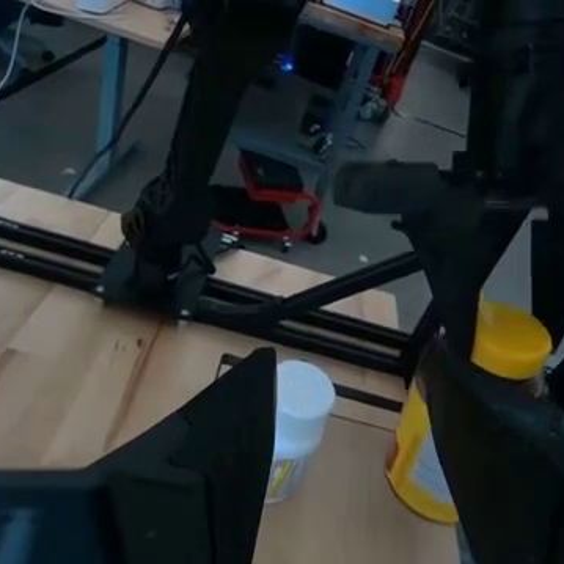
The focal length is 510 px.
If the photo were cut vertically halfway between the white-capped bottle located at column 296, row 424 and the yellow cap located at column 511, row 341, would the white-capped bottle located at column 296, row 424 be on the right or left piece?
left
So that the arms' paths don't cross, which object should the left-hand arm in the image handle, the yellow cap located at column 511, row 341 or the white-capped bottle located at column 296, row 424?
the white-capped bottle
